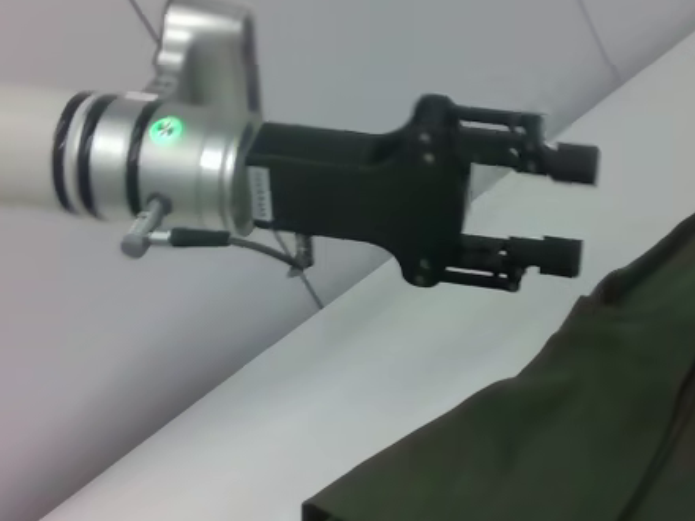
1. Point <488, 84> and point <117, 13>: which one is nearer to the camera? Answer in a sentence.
Comparing point <488, 84> and point <117, 13>, the smaller distance from the camera belongs to point <117, 13>.
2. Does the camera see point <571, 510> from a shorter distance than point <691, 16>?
Yes.
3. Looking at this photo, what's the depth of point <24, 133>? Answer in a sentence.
From the viewpoint of this photo, point <24, 133> is 45.9 centimetres away.
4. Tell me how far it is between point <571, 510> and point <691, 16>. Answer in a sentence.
Taking depth into account, point <571, 510> and point <691, 16> are 73.0 centimetres apart.
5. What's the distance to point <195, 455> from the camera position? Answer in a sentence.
Point <195, 455> is at a depth of 74.9 centimetres.
